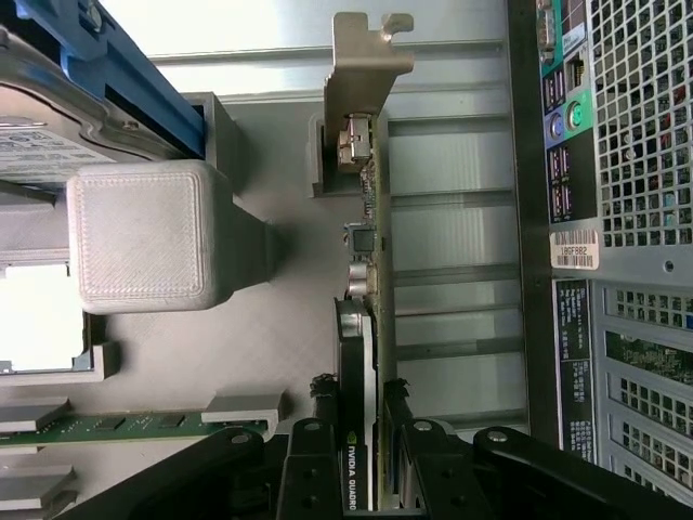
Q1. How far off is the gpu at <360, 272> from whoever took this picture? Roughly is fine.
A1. 15 cm

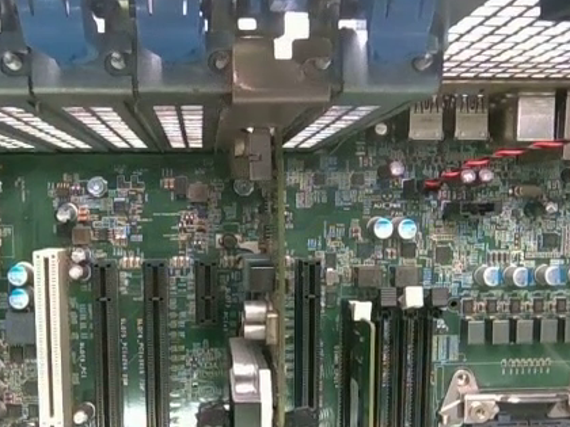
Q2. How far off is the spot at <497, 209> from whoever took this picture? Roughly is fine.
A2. 23 cm

